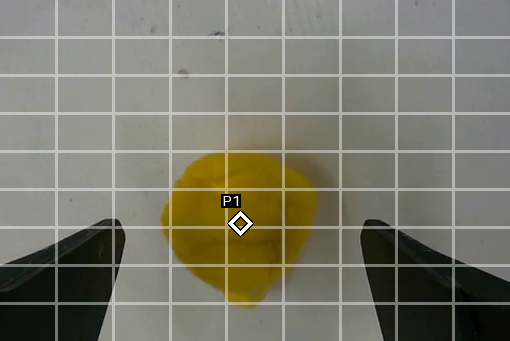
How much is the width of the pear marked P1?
About 2.4 inches.
